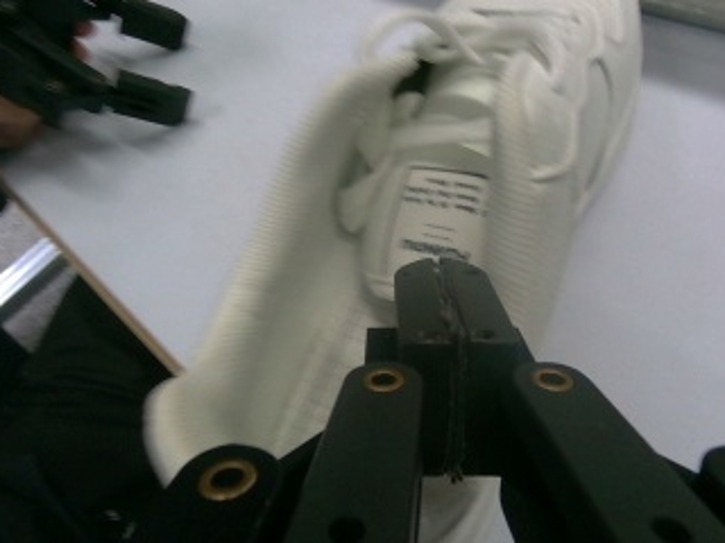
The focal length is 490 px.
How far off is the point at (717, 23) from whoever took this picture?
0.235 meters, roughly.
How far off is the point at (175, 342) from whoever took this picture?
0.221 meters, roughly.
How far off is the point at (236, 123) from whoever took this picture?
0.287 meters, roughly.
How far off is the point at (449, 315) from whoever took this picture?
0.089 meters, roughly.
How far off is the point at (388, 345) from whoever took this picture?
0.089 meters, roughly.
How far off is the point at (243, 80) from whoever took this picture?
0.307 meters, roughly.
